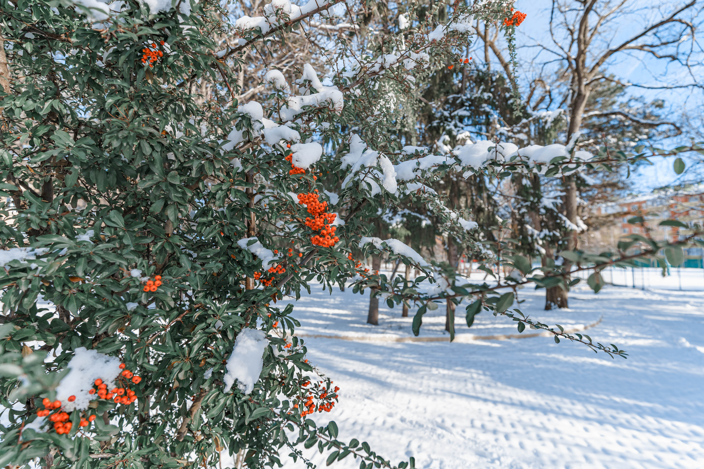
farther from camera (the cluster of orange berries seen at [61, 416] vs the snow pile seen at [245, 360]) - The snow pile.
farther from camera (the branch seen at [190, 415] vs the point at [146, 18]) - The branch seen at [190, 415].
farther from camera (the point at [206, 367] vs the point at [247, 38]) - The point at [247, 38].
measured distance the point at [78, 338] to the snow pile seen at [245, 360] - 9.5 inches.
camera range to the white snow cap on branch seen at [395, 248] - 27.1 inches.
